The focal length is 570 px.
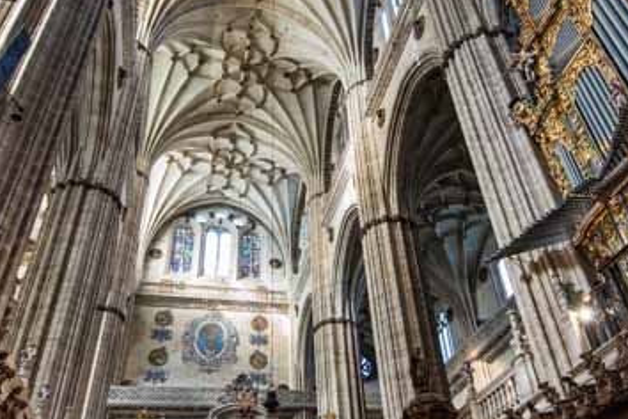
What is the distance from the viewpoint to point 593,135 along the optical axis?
9124mm

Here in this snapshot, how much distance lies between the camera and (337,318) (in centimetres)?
1954

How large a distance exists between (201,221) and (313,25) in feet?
39.3

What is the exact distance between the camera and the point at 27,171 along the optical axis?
26.6 feet

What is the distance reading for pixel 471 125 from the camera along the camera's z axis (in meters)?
12.0

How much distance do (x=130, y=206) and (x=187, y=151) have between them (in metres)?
7.77

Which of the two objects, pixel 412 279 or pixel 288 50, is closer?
pixel 412 279

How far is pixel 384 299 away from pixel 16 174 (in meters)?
9.83

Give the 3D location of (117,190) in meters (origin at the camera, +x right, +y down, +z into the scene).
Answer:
(-5.21, -0.52, 15.37)

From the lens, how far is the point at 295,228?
1121 inches

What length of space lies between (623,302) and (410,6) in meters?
11.4

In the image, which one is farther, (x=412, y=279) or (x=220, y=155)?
(x=220, y=155)

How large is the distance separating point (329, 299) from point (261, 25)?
11203 millimetres

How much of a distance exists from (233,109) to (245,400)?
54.0ft

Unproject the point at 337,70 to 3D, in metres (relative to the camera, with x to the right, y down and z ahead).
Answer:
(0.94, -5.30, 21.35)

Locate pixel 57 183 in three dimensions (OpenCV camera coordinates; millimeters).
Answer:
(-6173, -642, 13962)

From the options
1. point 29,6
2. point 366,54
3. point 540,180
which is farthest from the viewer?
point 366,54

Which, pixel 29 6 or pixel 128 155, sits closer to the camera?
pixel 29 6

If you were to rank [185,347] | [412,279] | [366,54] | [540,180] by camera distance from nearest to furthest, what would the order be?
[540,180] → [412,279] → [366,54] → [185,347]

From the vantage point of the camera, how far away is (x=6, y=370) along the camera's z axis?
18.8 feet

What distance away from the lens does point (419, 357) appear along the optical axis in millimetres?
5677

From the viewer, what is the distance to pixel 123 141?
53.7 feet

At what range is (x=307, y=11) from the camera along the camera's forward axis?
71.3 ft
